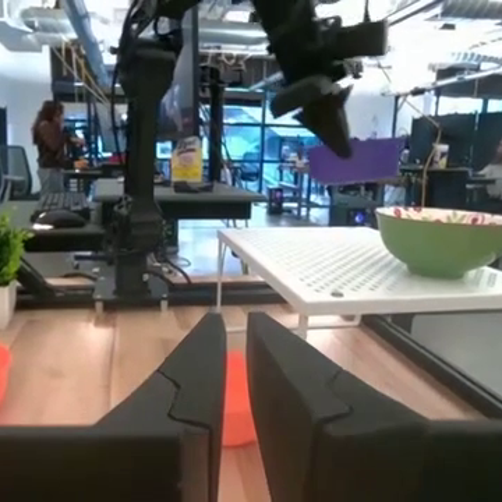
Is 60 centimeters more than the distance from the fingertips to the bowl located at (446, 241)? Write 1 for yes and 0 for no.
1
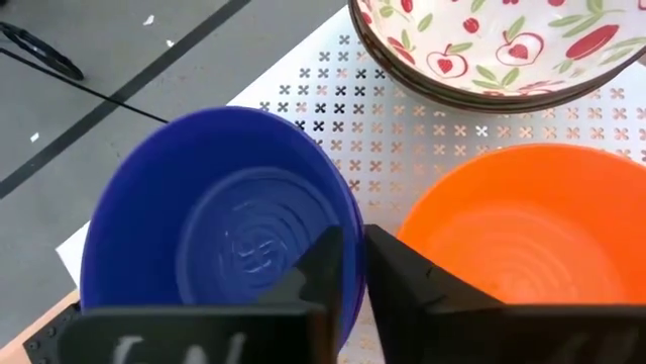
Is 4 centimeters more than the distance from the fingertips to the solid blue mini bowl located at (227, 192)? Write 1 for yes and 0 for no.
0
